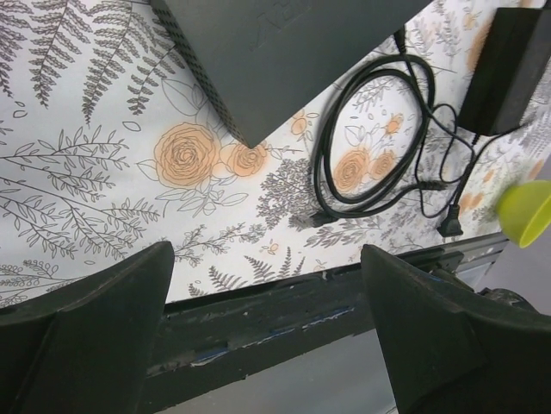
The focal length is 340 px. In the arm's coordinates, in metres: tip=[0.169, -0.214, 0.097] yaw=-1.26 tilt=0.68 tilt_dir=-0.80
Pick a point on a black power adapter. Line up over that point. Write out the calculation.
Black power adapter: pixel (515, 53)
Going straight down, the gripper lands at: (189, 179)
Gap right in the image: about 0.283 m
Gap up in the image: about 0.050 m
Image right, in the arm's axes = (cos(yaw), sin(yaw)) = (cos(-1.26), sin(-1.26)) = (0.306, -0.952)
Image up, in the arm's axes = (-sin(yaw), cos(yaw)) = (0.952, 0.306)
Move = gap right * image right + gap up * image up = 0.283 * (0.306, -0.952) + 0.050 * (0.952, 0.306) = (0.134, -0.254) m
New position = tip + move = (0.169, -0.214) + (0.134, -0.254) = (0.303, -0.468) m
Distance to move = sqrt(0.134^2 + (-0.254)^2) = 0.287 m
Lined up already (within 0.02 m)? 0.287 >= 0.02, so no
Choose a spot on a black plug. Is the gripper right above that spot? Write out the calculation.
Black plug: pixel (450, 228)
Going straight down, the gripper lands at: (189, 179)
Gap right in the image: about 0.332 m
Gap up in the image: about -0.167 m
Image right, in the arm's axes = (cos(yaw), sin(yaw)) = (cos(-1.26), sin(-1.26)) = (0.306, -0.952)
Image up, in the arm's axes = (-sin(yaw), cos(yaw)) = (0.952, 0.306)
Move = gap right * image right + gap up * image up = 0.332 * (0.306, -0.952) + (-0.167) * (0.952, 0.306) = (-0.057, -0.367) m
New position = tip + move = (0.169, -0.214) + (-0.057, -0.367) = (0.112, -0.581) m
Distance to move = sqrt((-0.057)^2 + (-0.367)^2) = 0.371 m
Lined up (within 0.02 m)? 0.371 >= 0.02, so no
